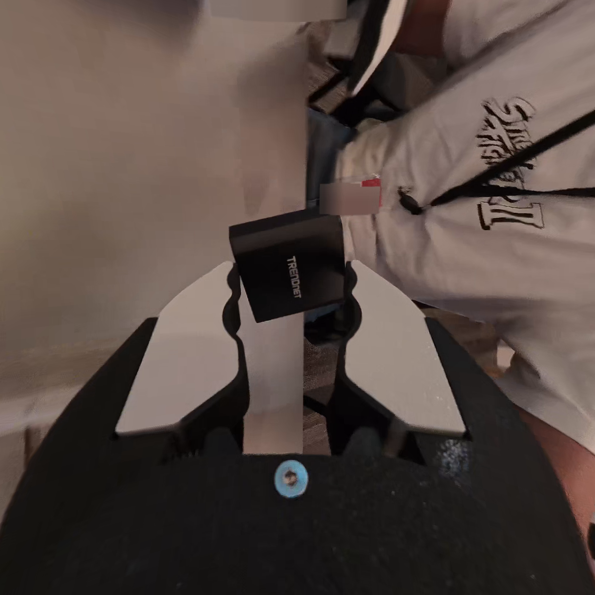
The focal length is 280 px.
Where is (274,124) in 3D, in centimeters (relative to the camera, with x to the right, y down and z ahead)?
(-3.3, -24.2, 37.7)

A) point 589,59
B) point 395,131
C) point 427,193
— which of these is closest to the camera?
point 589,59

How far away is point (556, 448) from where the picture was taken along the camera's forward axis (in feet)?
1.015

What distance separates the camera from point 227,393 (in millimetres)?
69

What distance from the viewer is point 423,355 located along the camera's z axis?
0.259 feet

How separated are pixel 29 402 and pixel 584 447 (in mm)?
528

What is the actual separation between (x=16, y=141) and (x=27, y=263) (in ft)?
0.329

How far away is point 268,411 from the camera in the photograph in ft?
1.267

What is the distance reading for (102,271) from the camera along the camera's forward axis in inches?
10.33

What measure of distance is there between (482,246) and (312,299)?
36.3 cm

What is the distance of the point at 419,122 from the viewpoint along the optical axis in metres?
0.441

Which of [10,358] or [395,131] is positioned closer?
[10,358]

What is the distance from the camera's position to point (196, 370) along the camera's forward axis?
7.4 centimetres

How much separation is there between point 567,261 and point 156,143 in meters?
0.494

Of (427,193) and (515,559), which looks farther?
(427,193)

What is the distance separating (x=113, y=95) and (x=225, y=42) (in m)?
0.164

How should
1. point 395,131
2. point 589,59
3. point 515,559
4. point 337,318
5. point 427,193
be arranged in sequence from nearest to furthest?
point 515,559 < point 589,59 < point 427,193 < point 395,131 < point 337,318

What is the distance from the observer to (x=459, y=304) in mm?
452

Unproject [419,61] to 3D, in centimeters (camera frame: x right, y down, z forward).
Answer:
(24.0, -46.8, 53.0)

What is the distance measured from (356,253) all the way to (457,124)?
0.247 metres

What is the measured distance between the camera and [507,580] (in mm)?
41

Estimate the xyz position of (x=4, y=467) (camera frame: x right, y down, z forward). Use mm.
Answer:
(-233, 134, 228)

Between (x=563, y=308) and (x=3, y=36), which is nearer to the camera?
(x=3, y=36)
